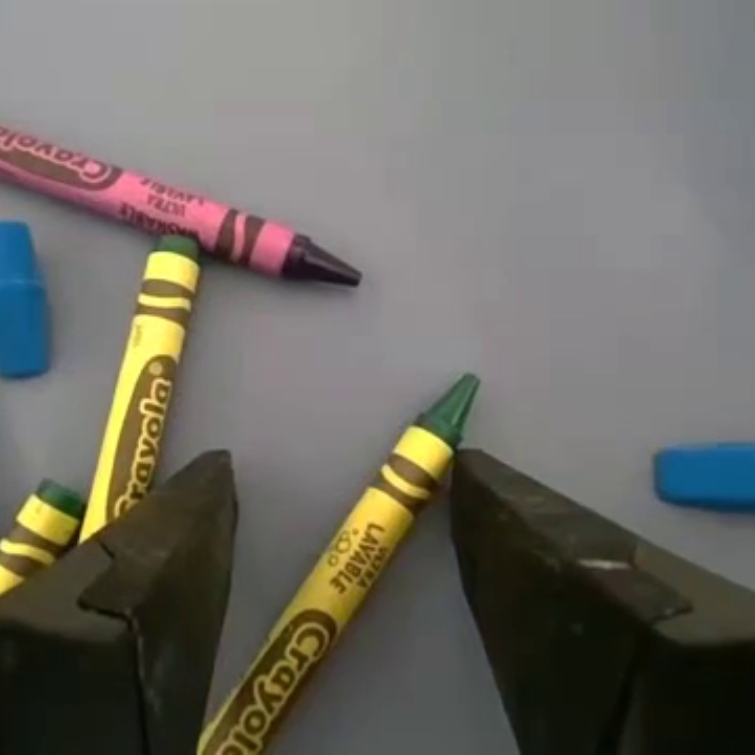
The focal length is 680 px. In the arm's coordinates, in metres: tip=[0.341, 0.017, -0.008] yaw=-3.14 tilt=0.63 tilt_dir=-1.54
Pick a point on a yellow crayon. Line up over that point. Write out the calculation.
Yellow crayon: pixel (311, 609)
Going straight down, the gripper lands at: (345, 491)
Offset right in the picture ≈ -0.006 m
Offset up in the picture ≈ -0.018 m
Picture right, in the arm's axes = (cos(yaw), sin(yaw)) = (cos(-3.14), sin(-3.14)) = (-1.000, -0.002)
Picture up, in the arm's axes = (-sin(yaw), cos(yaw)) = (0.002, -1.000)
Move = offset right * picture right + offset up * picture up = -0.006 * (-1.000, -0.002) + (-0.018) * (0.002, -1.000) = (0.006, 0.018) m
New position = tip + move = (0.341, 0.017) + (0.006, 0.018) = (0.347, 0.035) m
Distance to move = sqrt(0.006^2 + 0.018^2) = 0.019 m
Lined up before moving (within 0.02 m)? 0.019 < 0.02, so yes
